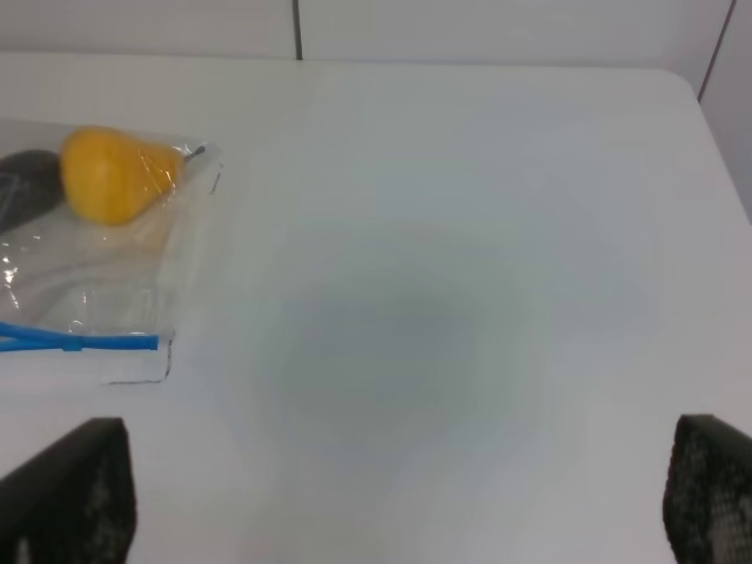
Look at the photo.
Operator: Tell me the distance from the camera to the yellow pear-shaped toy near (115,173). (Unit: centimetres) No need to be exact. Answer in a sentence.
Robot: I'd say 49cm.
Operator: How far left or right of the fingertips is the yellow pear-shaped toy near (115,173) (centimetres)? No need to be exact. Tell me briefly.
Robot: Looks like 17cm left.
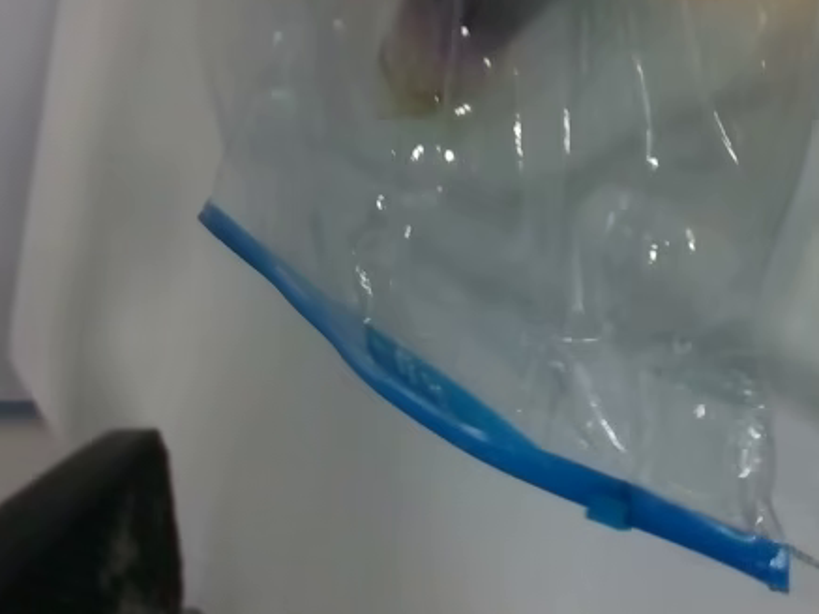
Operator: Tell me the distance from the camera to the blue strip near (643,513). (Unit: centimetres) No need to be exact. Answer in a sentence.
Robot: I'd say 26cm.
